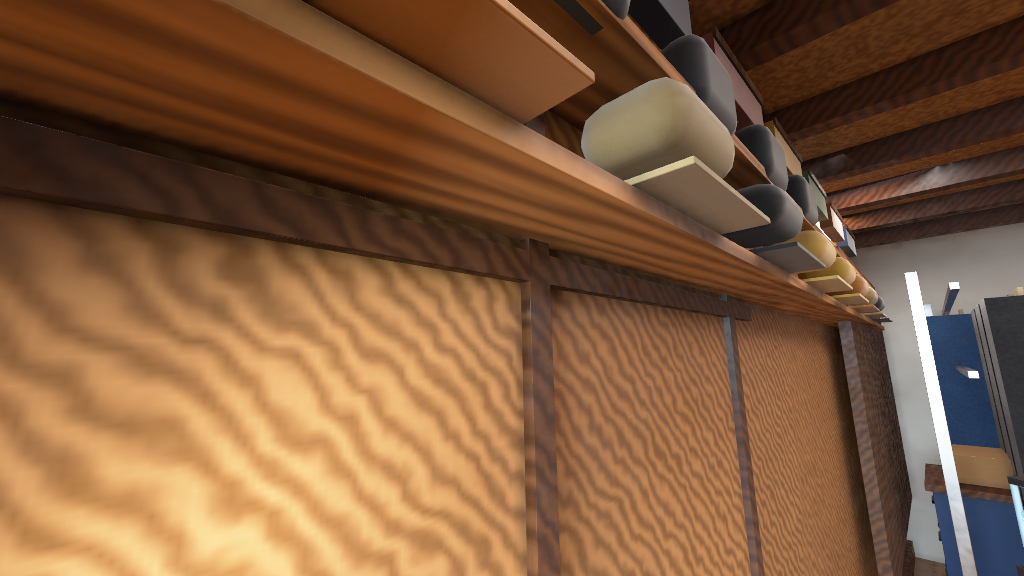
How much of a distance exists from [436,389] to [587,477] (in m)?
0.350

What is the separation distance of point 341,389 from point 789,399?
1867 mm

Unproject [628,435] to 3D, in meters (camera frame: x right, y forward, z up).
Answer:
(0.230, 0.799, -0.291)

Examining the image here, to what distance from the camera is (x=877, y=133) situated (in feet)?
6.684

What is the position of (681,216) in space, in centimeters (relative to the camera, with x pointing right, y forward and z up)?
(26.1, 62.5, 11.0)

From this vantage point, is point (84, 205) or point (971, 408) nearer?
point (84, 205)

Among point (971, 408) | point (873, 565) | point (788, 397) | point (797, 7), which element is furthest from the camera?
point (971, 408)

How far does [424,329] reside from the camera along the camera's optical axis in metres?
0.508

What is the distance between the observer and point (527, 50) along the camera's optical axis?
11.58 inches

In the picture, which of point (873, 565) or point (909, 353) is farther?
point (909, 353)

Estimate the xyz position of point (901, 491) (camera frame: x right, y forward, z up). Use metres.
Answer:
(2.887, 3.007, -1.509)

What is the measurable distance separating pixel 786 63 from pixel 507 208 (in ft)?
5.392

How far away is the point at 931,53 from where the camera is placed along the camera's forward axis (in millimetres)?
1485

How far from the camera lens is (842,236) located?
8.360 feet

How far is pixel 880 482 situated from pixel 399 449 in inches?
116.70

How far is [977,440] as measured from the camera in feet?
9.780

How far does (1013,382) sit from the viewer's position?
2111 millimetres

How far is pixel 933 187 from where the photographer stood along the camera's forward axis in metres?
2.403

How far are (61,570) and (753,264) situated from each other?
1.045 metres

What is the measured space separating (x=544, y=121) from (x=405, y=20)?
517mm

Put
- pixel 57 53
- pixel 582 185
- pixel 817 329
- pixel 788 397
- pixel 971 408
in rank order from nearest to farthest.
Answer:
1. pixel 57 53
2. pixel 582 185
3. pixel 788 397
4. pixel 817 329
5. pixel 971 408

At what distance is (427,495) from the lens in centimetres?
48.0
